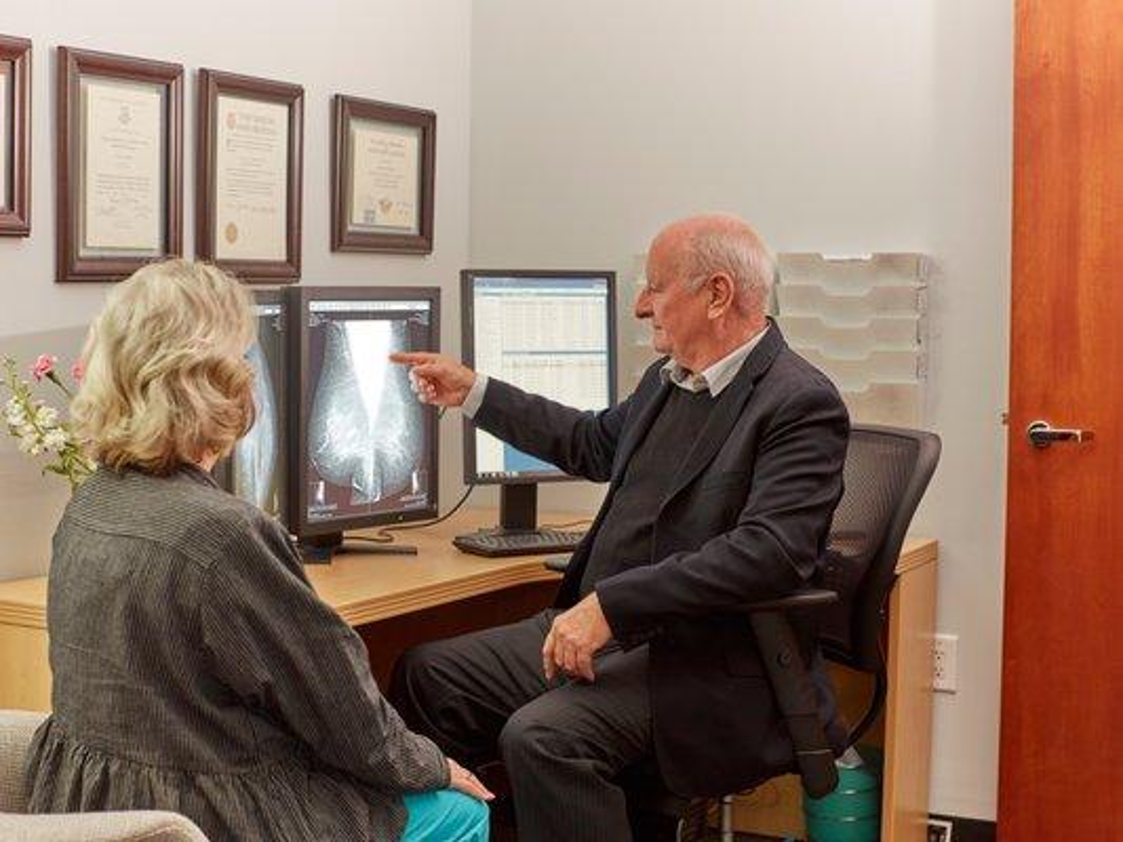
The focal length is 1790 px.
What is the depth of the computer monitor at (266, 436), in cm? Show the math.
Edge pixels: (256, 288), (256, 506)
Real size ≈ 36.5 cm
Size in pixels = 506 − 288 = 218 px
Depth = focal length × real size ÷ size in pixels = 1790 × 36.5 ÷ 218 = 299.7 cm
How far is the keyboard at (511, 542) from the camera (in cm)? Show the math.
Edge pixels: (453, 544), (582, 537)
Real size ≈ 23.9 cm
Size in pixels = √((582 − 453)² + (544 − 537)²) = 129 px
Depth = focal length × real size ÷ size in pixels = 1790 × 23.9 ÷ 129 = 331.6 cm
